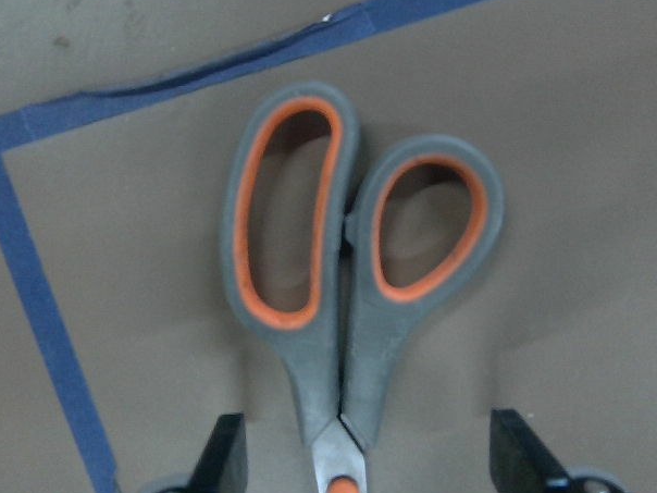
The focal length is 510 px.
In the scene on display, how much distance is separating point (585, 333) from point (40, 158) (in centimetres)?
17.1

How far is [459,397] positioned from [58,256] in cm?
12.9

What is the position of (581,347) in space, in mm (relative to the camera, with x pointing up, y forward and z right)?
(-31, 156, 78)

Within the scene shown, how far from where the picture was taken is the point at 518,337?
15.5cm

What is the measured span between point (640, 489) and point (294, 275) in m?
0.131

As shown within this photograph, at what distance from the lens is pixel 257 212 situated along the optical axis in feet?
0.491

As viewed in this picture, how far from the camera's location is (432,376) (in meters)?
0.156

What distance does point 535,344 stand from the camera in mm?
155

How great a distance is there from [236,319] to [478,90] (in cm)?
9.8

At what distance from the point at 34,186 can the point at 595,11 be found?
0.170 m

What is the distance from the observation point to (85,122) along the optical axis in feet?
0.476

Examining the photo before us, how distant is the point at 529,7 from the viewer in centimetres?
14.4

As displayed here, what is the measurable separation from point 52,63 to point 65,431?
110 mm

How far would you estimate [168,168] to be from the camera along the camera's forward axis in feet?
0.483

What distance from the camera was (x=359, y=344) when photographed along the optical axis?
0.145 meters

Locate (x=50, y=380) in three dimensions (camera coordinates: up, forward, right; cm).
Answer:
(-4.1, 15.4, -8.5)

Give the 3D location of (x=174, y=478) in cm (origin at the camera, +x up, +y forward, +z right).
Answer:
(-7.3, 15.8, -4.8)

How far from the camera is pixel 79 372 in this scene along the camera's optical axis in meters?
0.154
